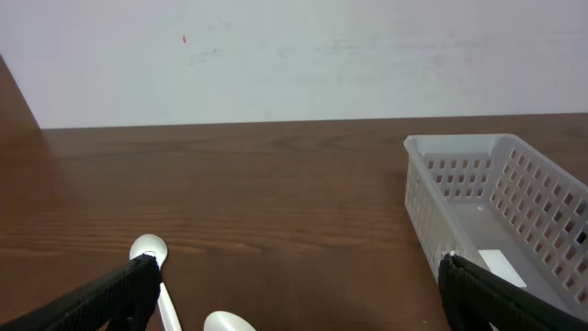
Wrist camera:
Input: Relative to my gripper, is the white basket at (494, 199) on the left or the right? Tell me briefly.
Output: The white basket is positioned to the gripper's right.
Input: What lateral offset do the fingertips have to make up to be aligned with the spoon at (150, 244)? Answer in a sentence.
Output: The lateral offset of the spoon at (150, 244) from the gripper fingertips is 16.3 cm left.
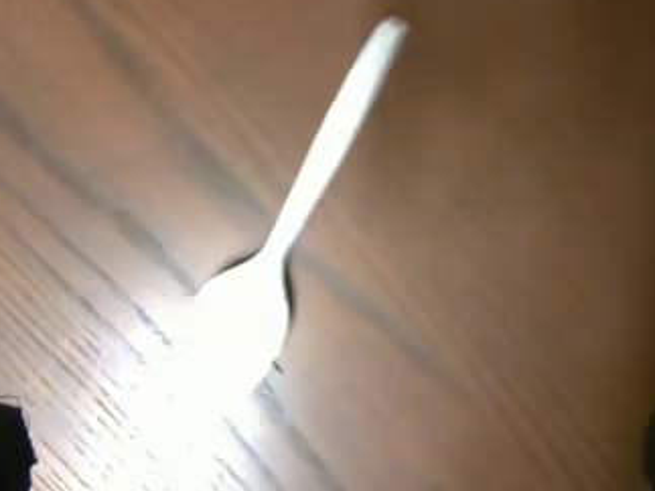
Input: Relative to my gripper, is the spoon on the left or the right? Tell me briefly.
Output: The spoon is positioned to the gripper's left.
